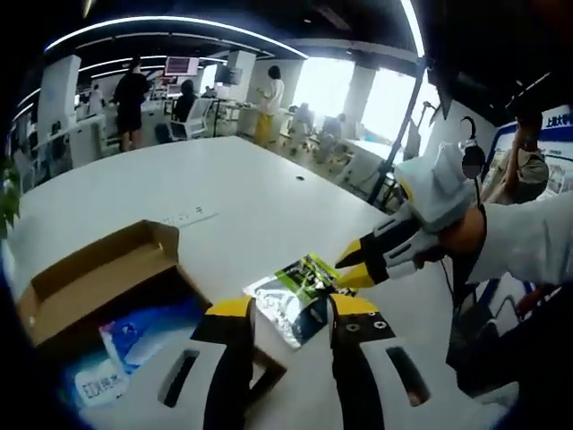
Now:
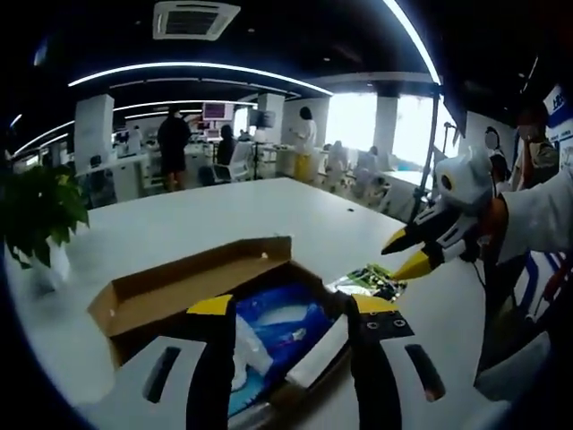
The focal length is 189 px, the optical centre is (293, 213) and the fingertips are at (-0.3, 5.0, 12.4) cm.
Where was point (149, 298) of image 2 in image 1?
[59, 299]
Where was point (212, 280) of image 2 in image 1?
[110, 276]
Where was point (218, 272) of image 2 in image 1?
[118, 265]
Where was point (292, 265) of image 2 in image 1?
[178, 272]
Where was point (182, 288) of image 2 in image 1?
[84, 286]
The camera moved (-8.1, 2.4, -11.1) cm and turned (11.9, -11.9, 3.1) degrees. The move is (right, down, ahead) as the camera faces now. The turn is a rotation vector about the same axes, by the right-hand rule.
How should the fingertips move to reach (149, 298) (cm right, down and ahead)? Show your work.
Same point in image 1: (59, 299)
Lens distortion: too large to triangulate
Depth ≈ 21.4 cm
Right of the camera ≈ -23.2 cm
Down from the camera ≈ 13.7 cm
From the fingertips = (right, down, depth) - fingertips = (-23.2, 13.7, 21.4) - (-0.3, 5.0, 12.4) = (-22.9, 8.7, 9.0) cm
Between the fingers? no
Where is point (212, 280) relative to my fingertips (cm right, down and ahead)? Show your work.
Same point in image 1: (110, 276)
Lens distortion: too large to triangulate
Depth ≈ 26.9 cm
Right of the camera ≈ -12.9 cm
Down from the camera ≈ 10.8 cm
From the fingertips = (right, down, depth) - fingertips = (-12.9, 10.8, 26.9) - (-0.3, 5.0, 12.4) = (-12.6, 5.8, 14.5) cm
Between the fingers? no
